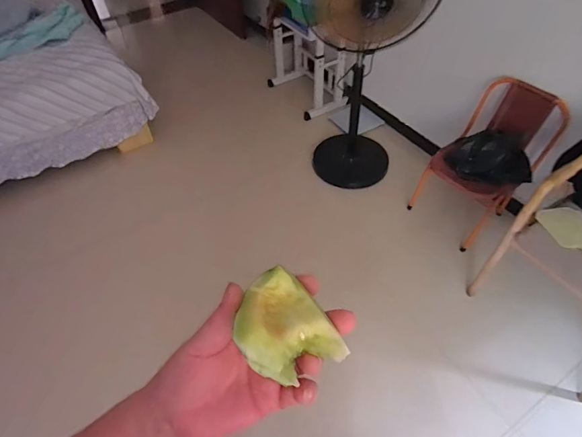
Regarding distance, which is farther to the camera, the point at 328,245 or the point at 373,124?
the point at 373,124

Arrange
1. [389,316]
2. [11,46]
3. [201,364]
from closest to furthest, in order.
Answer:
1. [201,364]
2. [389,316]
3. [11,46]

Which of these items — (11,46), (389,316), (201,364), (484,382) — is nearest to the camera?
(201,364)

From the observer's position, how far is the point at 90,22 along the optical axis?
6.975 ft

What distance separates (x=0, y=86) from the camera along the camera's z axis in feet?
5.666

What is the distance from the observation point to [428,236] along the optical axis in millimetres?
1821

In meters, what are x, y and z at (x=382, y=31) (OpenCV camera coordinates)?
(0.370, -0.758, 1.542)

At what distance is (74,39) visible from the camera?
1945 millimetres

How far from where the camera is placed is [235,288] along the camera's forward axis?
9.83 inches

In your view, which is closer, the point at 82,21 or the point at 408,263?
the point at 408,263

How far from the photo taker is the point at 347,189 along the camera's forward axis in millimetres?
2133

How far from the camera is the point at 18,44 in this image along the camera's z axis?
2.029m

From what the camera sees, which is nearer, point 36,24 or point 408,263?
point 408,263

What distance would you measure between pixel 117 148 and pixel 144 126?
209mm

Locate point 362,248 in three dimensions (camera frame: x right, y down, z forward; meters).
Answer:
(0.370, 0.155, 1.961)

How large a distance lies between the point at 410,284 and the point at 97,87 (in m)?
1.809

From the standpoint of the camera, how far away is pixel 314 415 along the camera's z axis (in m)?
1.330

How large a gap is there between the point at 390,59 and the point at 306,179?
0.823 m

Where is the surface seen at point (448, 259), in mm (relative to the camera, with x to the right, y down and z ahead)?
(725, 187, 1746)

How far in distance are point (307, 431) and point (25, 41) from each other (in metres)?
2.382

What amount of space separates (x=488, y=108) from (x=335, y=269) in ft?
3.404

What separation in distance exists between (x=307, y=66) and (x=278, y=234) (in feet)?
4.070

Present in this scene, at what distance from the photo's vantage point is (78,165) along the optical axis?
7.169 ft
